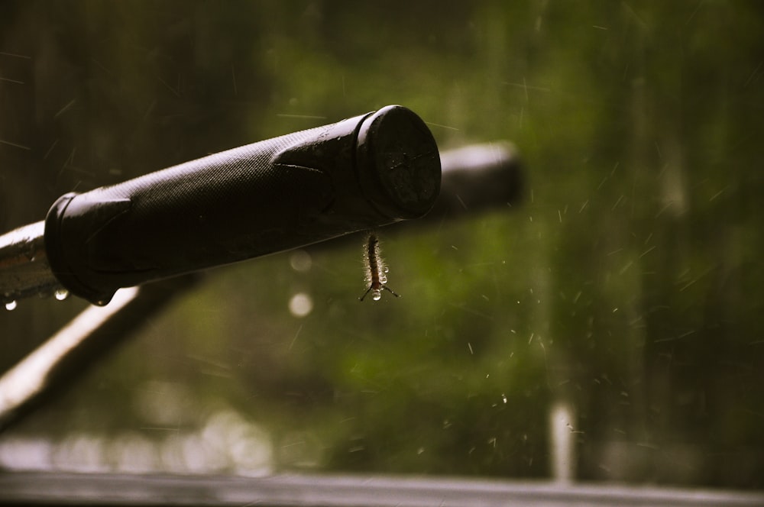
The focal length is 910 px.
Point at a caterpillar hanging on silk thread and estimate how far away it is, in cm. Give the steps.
Position in the image: (375, 269)
Endpoints: (370, 233), (378, 300)
Apparent size = sqrt((378 - 370)**2 + (300 - 233)**2) = 67 px
True size ~ 2.3 cm
Depth = focal length * true size / apparent size = 910 * 2.3 / 67 = 31.2 cm
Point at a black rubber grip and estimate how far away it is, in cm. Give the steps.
Position in the image: (244, 203)
Endpoints: (48, 255), (436, 151)
Apparent size = sqrt((436 - 48)**2 + (255 - 151)**2) = 402 px
True size ~ 10.8 cm
Depth = focal length * true size / apparent size = 910 * 10.8 / 402 = 24.4 cm
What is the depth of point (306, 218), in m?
0.24
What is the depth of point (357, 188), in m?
0.23
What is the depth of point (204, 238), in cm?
24.9
